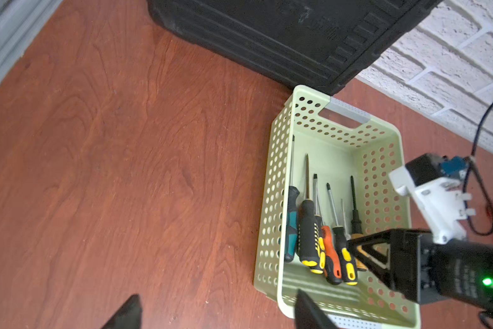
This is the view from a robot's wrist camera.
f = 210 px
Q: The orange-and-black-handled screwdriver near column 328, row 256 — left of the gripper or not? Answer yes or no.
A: No
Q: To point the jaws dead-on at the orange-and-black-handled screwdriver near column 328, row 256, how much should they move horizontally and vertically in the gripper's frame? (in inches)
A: In the gripper's own frame, pointing the fingers straight at the orange-and-black-handled screwdriver near column 328, row 256 calls for a shift of 6.6in to the right and 6.4in down.
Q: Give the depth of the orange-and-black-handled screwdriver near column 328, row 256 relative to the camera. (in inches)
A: Relative to the camera, the orange-and-black-handled screwdriver near column 328, row 256 sits at a depth of 12.9in.
